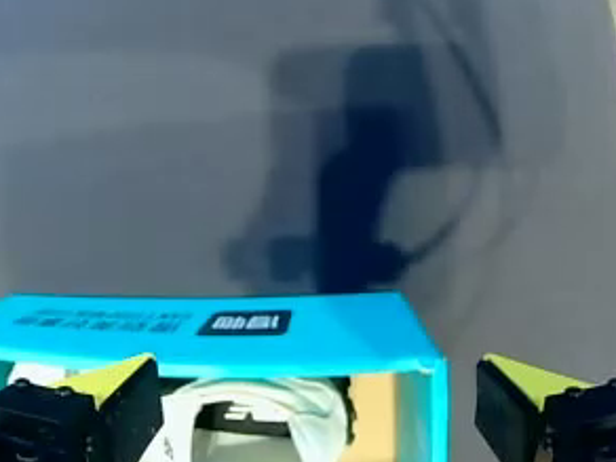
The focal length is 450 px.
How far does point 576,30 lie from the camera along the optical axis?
32.0 centimetres

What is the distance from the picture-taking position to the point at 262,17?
334 mm

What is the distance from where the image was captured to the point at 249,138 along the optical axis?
0.343 meters

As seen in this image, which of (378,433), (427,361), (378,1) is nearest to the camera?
(427,361)

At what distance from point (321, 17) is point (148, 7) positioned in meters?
0.154

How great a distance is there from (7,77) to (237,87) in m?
0.245

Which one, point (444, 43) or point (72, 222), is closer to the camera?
point (444, 43)

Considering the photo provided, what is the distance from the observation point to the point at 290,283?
35.1 centimetres

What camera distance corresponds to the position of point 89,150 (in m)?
0.351

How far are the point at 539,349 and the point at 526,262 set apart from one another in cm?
8.1

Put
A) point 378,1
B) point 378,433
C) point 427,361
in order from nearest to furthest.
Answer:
point 427,361
point 378,1
point 378,433

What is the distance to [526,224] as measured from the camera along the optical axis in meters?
0.338

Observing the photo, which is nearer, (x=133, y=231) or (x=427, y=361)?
(x=427, y=361)

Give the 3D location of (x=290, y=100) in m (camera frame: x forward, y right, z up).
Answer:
(0.339, -0.014, 0.102)

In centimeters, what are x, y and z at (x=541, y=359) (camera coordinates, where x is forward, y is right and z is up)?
(34.7, 20.5, -11.8)

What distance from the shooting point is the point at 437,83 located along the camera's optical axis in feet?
1.088

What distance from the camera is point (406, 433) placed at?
299mm

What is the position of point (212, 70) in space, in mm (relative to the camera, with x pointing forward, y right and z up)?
(340, -79, 129)

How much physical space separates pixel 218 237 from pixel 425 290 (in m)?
0.170

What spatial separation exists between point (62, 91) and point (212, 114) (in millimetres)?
151

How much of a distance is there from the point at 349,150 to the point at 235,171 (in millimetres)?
91

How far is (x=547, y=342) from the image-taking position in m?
0.346
